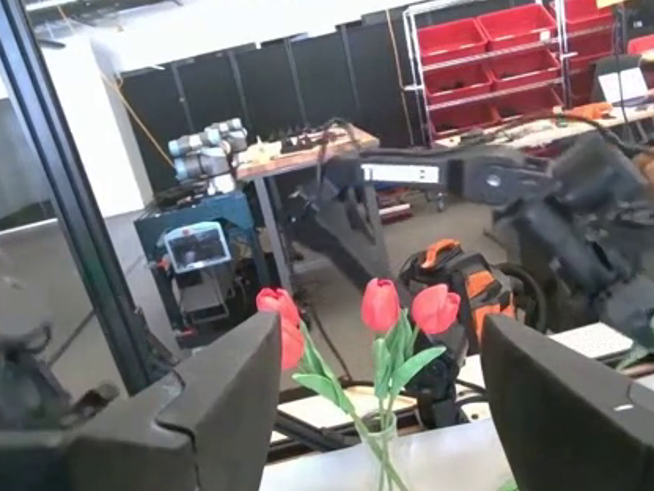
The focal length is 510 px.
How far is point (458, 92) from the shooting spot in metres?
3.722

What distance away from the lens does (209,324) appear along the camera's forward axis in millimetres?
2832

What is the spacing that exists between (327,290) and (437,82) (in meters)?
1.761

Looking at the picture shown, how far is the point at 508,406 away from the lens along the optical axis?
0.296ft

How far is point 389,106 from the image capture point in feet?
12.729

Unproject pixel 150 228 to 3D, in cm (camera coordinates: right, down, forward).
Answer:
(-86.4, -8.1, 250.3)

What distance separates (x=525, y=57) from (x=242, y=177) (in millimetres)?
2385

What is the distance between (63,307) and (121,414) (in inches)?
162.41

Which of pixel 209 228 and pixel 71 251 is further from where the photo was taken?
pixel 209 228

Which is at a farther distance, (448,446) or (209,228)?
(209,228)

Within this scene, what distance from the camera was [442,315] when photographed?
449mm

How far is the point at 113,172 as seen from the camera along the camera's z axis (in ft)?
14.178

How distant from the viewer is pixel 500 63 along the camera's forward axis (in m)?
3.667

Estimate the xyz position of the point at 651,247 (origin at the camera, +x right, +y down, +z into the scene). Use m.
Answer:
(0.333, 0.002, 0.511)

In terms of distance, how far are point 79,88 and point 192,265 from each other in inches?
102.72

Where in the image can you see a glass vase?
(381,463)

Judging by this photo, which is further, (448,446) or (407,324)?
(448,446)

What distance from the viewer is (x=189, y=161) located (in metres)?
2.534
